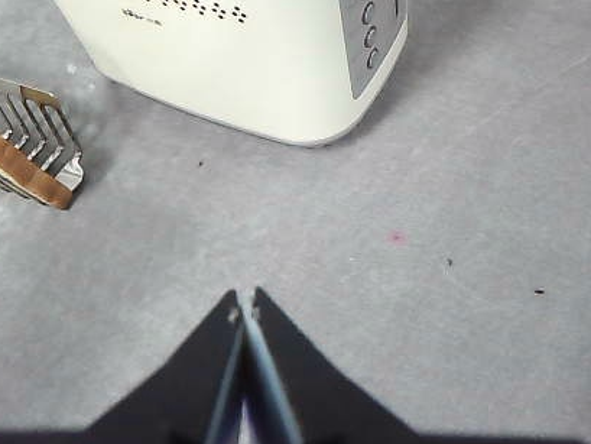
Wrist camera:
Which object lies further away from the lens, point column 269, row 206 or point column 344, row 412?
Answer: That's point column 269, row 206.
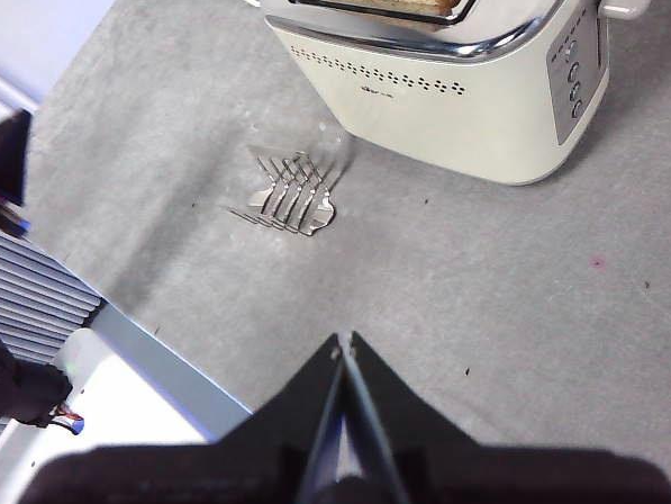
Which object lies further away from the lens, the rack located at column 289, row 192 or the toaster located at column 449, row 74?
Answer: That's the rack.
